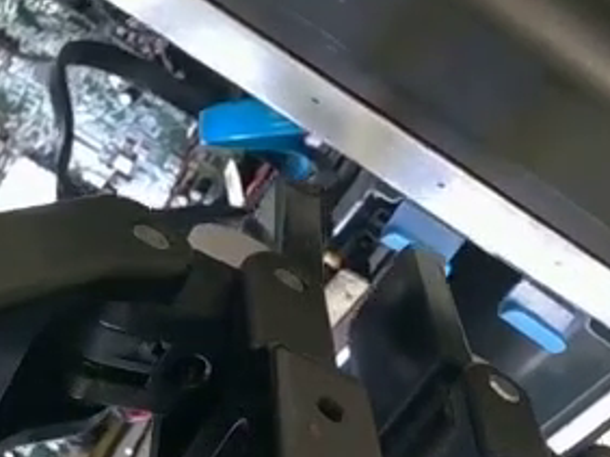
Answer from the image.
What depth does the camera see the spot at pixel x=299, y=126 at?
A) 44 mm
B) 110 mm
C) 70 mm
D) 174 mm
D
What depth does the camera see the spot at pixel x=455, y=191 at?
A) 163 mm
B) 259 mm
A
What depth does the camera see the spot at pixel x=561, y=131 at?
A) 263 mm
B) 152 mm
B
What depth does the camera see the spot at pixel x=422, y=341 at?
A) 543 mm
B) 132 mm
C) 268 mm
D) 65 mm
B
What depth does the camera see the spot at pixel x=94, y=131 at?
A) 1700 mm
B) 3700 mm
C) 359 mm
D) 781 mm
C
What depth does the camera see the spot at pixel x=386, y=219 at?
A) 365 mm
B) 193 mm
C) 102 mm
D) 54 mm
B
